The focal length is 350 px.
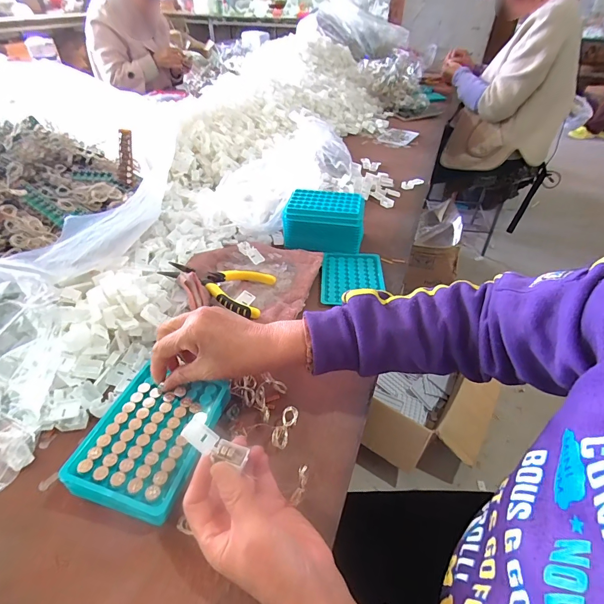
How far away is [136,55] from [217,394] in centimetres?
179.5

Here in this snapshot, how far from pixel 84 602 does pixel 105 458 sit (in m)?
0.10

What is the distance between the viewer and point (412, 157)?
101.6 cm

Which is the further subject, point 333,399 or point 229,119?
point 229,119

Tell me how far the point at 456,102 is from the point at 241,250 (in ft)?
5.01

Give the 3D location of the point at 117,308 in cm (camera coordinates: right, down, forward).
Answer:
(-22.0, 0.8, 42.5)

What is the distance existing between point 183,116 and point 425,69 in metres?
1.48

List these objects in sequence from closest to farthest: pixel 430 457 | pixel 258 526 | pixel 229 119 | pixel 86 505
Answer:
pixel 258 526 → pixel 86 505 → pixel 229 119 → pixel 430 457

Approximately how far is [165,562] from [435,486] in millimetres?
963

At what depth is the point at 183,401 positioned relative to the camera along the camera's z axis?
13.83 inches

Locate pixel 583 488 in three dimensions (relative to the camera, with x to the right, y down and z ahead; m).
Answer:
(0.164, 0.108, 0.204)

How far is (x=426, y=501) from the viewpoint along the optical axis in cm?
51.3

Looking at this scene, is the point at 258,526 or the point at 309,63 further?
the point at 309,63

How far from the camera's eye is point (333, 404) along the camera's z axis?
393 millimetres

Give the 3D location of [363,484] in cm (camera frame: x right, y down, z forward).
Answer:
(18.0, 53.3, 103.3)

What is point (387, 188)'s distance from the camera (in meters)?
0.81

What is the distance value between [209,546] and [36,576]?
14.8 centimetres

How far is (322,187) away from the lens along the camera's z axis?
2.492 ft

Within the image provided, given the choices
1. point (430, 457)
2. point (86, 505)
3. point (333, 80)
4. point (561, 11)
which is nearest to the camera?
point (86, 505)

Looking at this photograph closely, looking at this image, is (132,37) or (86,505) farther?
(132,37)

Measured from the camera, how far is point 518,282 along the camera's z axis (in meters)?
0.31

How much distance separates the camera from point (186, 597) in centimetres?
26.7

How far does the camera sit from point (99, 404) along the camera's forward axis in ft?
1.26
